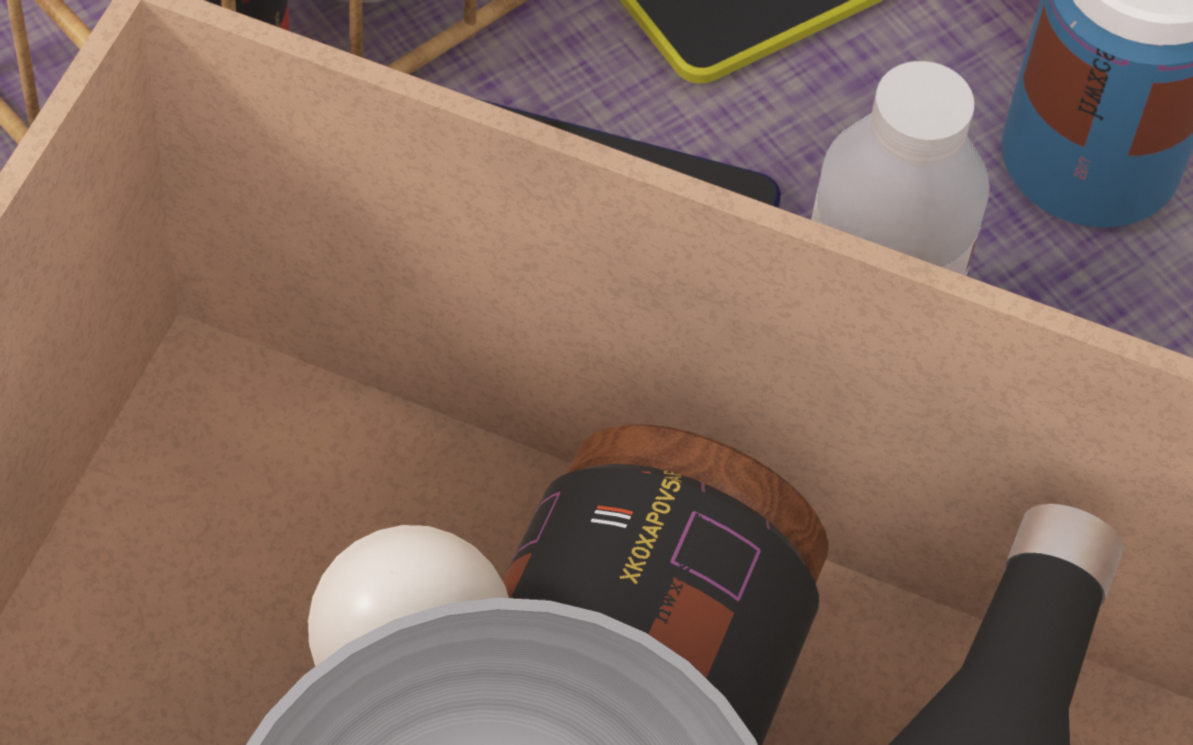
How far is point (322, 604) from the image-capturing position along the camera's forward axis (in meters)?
0.81

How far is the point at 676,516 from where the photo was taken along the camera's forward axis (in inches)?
33.28

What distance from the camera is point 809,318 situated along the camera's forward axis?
85.8 centimetres

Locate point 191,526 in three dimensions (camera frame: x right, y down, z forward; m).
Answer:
(-0.131, 0.050, 0.960)

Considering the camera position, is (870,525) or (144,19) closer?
(144,19)

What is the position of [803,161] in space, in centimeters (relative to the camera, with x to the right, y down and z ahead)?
(7.4, -7.5, 105.5)

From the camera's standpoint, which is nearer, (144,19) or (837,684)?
(144,19)

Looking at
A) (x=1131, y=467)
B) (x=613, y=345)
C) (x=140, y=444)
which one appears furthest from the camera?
(x=140, y=444)

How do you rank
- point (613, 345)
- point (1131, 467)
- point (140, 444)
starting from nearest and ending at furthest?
point (1131, 467)
point (613, 345)
point (140, 444)

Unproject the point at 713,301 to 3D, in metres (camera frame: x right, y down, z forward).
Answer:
(0.034, -0.021, 0.871)

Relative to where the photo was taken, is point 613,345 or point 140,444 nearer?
point 613,345

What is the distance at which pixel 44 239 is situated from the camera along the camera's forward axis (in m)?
0.86

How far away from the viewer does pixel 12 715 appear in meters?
0.92

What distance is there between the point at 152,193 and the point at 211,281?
0.05m

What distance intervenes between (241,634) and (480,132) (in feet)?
0.64

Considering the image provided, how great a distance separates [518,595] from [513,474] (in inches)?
5.19

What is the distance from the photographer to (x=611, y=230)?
862 millimetres

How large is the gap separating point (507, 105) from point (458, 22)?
37mm

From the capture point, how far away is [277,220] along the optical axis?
36.61 inches

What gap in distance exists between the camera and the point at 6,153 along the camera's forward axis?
3.406 ft

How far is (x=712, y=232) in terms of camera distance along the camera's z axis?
0.84 metres

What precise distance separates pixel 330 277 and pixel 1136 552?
0.27 m

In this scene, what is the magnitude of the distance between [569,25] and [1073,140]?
0.639 feet
